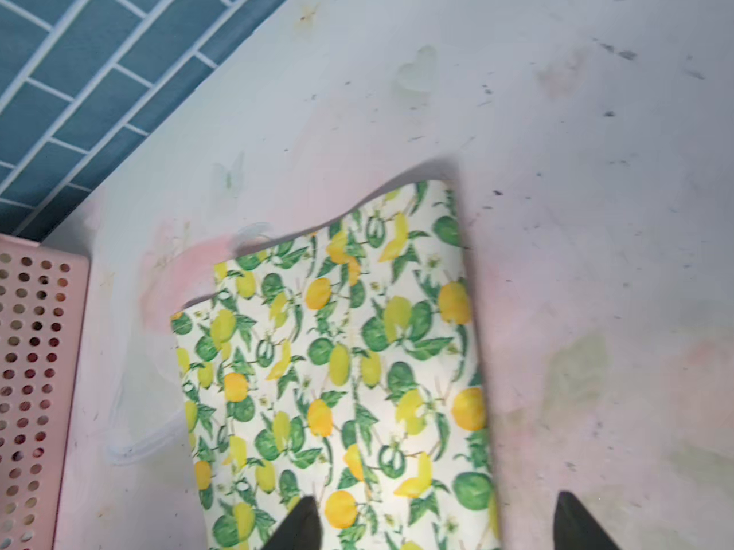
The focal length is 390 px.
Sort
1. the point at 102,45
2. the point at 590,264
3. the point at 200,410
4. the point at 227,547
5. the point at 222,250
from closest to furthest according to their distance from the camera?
1. the point at 590,264
2. the point at 227,547
3. the point at 200,410
4. the point at 222,250
5. the point at 102,45

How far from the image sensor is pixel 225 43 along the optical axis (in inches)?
17.20

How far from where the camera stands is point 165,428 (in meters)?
0.375

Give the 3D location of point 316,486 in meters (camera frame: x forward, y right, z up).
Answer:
(0.266, -0.032, -0.135)

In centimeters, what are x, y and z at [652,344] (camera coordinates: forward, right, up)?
(17.1, 14.2, -3.2)

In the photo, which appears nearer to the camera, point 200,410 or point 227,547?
point 227,547

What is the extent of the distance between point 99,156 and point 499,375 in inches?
20.90

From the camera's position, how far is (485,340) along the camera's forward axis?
21.9cm

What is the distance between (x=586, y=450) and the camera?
18.0 centimetres

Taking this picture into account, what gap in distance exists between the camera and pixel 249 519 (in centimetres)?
29.8

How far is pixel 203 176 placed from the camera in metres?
0.403

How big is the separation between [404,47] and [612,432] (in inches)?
10.78

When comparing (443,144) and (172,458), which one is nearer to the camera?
(443,144)

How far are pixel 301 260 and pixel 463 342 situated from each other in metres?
0.142

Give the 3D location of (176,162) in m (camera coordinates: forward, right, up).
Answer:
(0.432, -0.186, 0.105)

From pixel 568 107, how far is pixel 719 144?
0.078 m

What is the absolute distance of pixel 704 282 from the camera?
0.163 meters

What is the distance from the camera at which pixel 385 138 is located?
11.29 inches

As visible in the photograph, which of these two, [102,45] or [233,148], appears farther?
[102,45]

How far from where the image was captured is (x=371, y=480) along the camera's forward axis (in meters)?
0.240

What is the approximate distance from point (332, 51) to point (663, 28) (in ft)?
0.777

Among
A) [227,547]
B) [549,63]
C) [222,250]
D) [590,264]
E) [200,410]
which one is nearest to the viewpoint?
[590,264]

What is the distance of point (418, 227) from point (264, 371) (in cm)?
16.0
